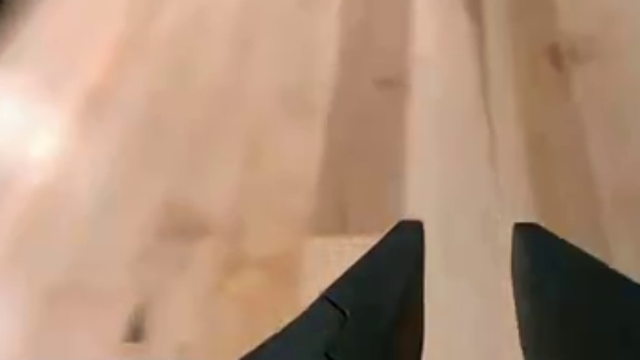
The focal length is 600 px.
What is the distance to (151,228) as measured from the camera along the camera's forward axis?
12.38 inches

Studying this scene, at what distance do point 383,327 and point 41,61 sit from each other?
43.2 centimetres

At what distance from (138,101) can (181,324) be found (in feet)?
0.532

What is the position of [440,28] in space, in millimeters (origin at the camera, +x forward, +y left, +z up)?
(352, -73, 92)

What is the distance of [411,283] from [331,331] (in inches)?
0.66

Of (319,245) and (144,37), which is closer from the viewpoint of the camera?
(319,245)

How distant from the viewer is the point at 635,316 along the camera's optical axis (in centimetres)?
6.4

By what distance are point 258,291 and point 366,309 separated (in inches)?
8.25

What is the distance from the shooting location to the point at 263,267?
0.281m

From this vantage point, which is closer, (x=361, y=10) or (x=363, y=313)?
(x=363, y=313)

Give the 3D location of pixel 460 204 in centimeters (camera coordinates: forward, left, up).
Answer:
(27.1, -6.5, -1.2)

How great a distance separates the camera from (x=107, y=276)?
0.302m

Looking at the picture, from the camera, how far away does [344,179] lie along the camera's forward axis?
0.300 meters

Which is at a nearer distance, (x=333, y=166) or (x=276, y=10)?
(x=333, y=166)

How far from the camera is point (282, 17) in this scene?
1.324 ft

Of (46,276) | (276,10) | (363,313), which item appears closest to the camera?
(363,313)

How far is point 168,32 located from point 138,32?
24 mm

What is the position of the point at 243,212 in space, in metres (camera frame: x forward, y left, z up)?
(0.305, 0.036, -0.015)

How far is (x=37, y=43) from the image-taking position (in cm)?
45.5

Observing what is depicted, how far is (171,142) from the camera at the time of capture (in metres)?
0.351

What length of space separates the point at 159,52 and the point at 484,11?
0.708ft

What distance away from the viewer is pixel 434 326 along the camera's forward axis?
0.784ft

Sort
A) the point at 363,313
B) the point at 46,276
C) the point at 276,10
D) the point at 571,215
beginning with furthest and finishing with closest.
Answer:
the point at 276,10, the point at 46,276, the point at 571,215, the point at 363,313
